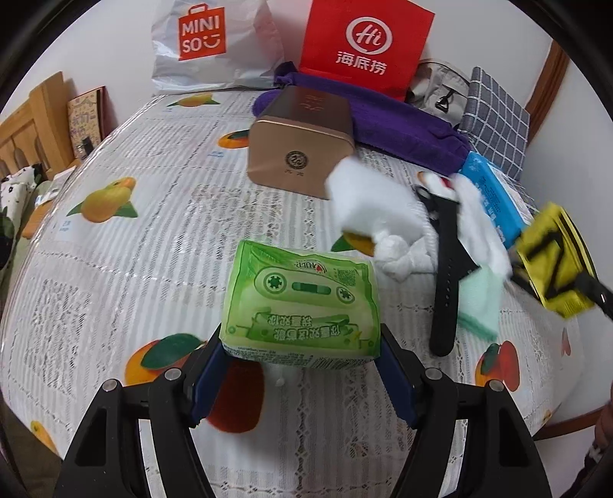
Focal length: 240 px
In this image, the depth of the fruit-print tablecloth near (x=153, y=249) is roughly 145 mm.
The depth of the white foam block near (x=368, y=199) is 157 mm.
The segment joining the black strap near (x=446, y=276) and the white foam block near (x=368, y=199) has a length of 83 mm.
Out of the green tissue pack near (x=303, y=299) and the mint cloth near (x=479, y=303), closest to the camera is the green tissue pack.
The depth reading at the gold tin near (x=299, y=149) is 164 mm.
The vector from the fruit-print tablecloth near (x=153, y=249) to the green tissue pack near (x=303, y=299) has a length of 119 mm.
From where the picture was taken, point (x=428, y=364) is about 138 mm away.
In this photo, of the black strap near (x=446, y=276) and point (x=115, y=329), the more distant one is the black strap near (x=446, y=276).
